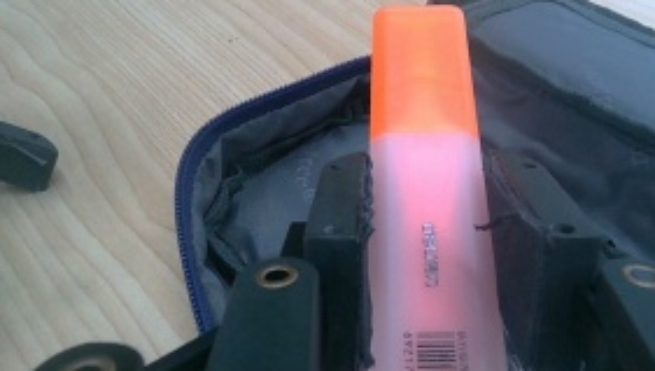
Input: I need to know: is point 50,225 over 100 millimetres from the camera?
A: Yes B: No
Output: A
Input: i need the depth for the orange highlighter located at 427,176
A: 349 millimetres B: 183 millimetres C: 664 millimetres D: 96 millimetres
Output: D
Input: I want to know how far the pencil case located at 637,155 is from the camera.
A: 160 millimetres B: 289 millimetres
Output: A
